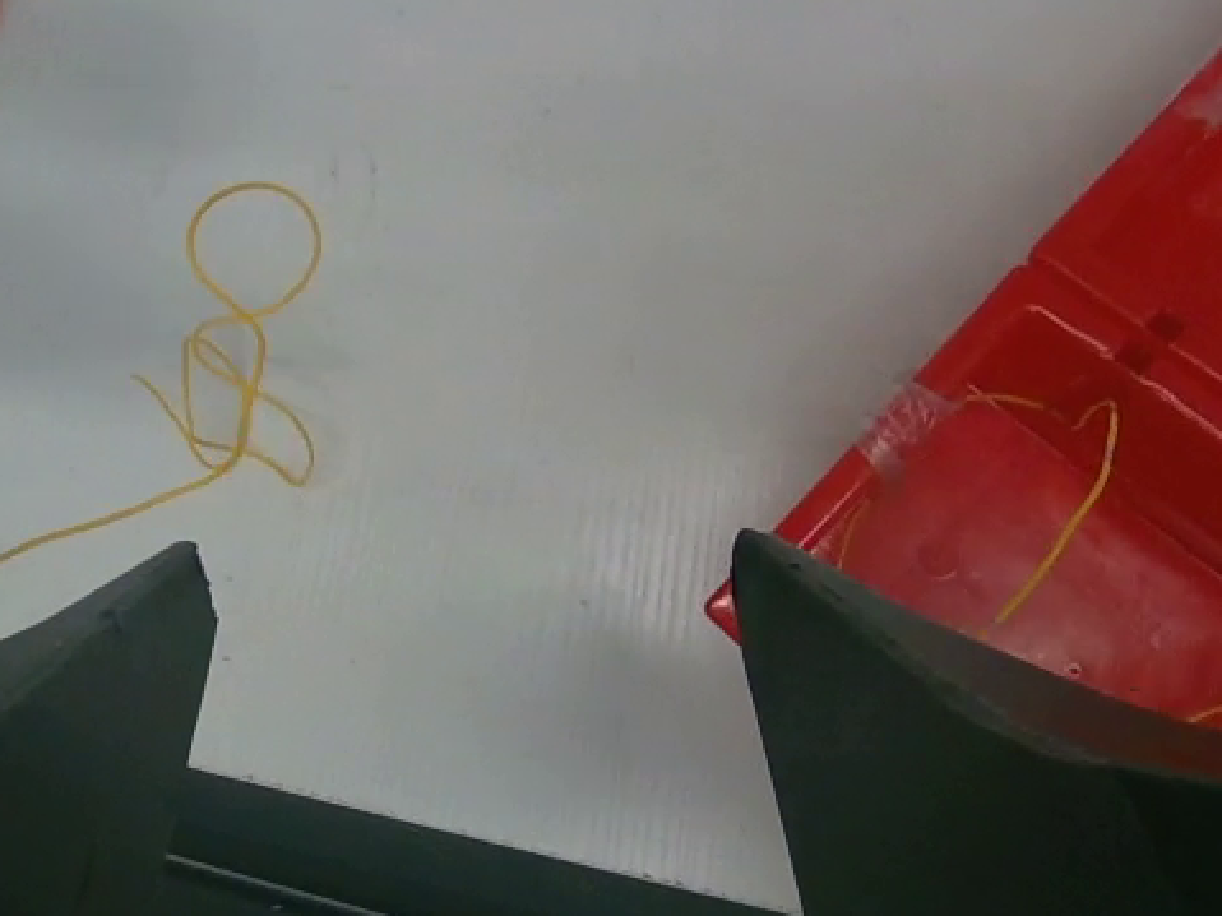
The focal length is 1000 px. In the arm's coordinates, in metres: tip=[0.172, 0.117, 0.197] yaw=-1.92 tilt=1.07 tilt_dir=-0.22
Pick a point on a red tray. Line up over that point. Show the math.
Red tray: pixel (1149, 310)
Going straight down, the gripper lands at: (618, 589)
Offset right in the picture ≈ 0.137 m
Offset up in the picture ≈ 0.062 m
Picture right, in the arm's axes = (cos(yaw), sin(yaw)) = (cos(-1.92), sin(-1.92)) = (-0.342, -0.940)
Picture up, in the arm's axes = (-sin(yaw), cos(yaw)) = (0.940, -0.342)
Move = offset right × picture right + offset up × picture up = 0.137 × (-0.342, -0.940) + 0.062 × (0.940, -0.342) = (0.011, -0.150) m
Target = tip + move = (0.172, 0.117) + (0.011, -0.150) = (0.183, -0.033) m
Length of the move = √(0.011² + (-0.150)²) = 0.150 m
Lined up before moving (within 0.02 m)? 0.150 ≥ 0.02, so no
